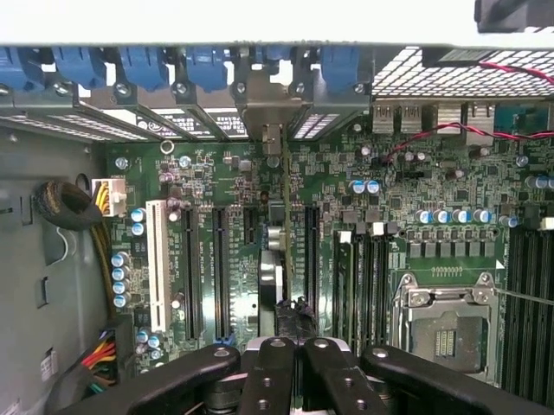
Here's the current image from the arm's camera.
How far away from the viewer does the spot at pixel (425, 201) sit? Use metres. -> 0.232 metres
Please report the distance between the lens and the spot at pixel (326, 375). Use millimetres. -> 88 millimetres
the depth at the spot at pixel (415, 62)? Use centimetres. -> 13.5 centimetres
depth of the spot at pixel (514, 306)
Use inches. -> 9.4 inches
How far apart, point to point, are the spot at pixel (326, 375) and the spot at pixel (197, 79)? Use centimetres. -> 9.5 centimetres
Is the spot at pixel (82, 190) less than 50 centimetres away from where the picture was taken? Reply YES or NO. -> YES
